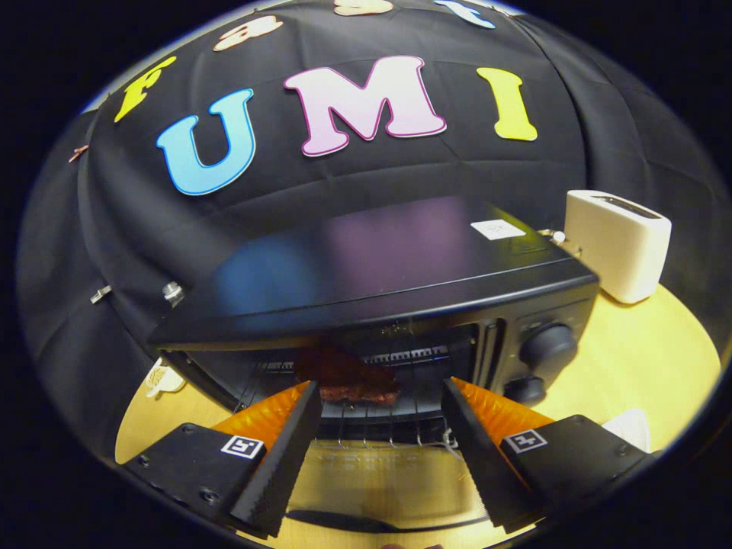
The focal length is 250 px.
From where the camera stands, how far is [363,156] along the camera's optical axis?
1.706ft

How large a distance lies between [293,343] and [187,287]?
74.3 centimetres

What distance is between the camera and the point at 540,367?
0.101 meters

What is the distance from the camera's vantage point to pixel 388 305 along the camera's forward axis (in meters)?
0.110

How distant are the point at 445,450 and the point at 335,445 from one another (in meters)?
0.109

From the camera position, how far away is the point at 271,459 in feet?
0.196

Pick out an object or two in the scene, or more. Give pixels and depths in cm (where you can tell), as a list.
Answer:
- wire rack (377, 427)
- white pop-up toaster (615, 244)
- black toaster oven (385, 282): 12.8 cm
- yellow table (644, 366)

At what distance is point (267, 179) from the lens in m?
0.534

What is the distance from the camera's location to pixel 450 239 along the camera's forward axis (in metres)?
0.156

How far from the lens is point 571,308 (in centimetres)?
9.3

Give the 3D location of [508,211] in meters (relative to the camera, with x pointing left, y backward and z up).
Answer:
(-0.388, -0.585, 0.203)

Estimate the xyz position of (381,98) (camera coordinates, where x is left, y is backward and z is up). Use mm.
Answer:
(-29, -446, 478)

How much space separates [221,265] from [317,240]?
123mm

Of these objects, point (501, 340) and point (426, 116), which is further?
point (426, 116)

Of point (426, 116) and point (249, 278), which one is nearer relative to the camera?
point (249, 278)

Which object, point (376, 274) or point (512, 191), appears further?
point (512, 191)

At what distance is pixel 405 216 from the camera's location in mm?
232

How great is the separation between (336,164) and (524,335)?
0.557 metres
